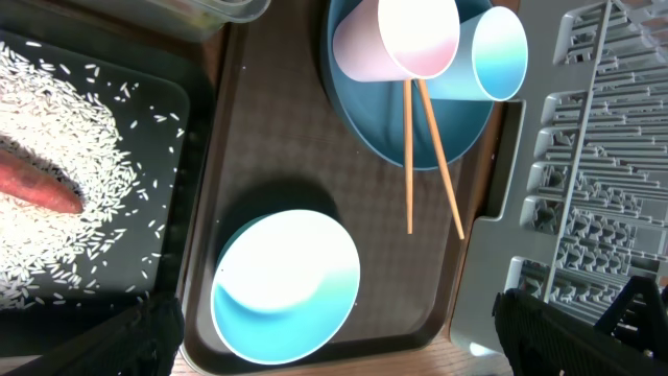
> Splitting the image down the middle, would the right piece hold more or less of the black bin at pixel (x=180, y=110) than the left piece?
less
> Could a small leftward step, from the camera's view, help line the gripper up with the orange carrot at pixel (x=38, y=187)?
yes
